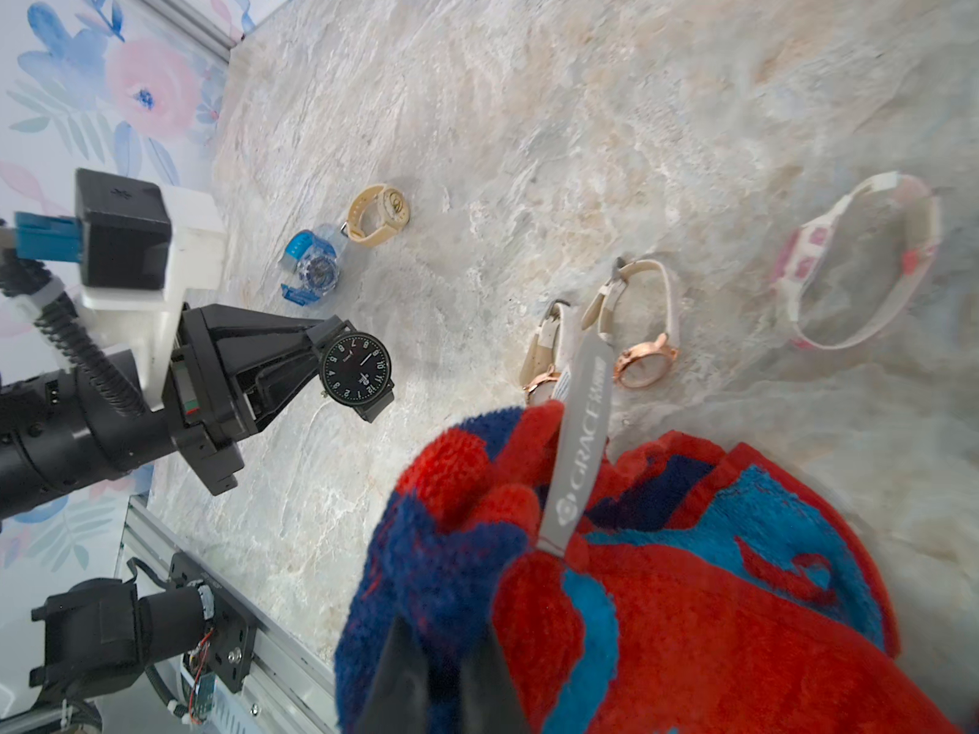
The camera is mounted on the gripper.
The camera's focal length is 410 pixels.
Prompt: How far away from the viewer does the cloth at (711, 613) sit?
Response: 5.2 inches

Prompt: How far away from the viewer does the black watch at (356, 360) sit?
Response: 9.2 inches

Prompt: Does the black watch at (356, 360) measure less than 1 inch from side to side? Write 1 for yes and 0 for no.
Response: 0

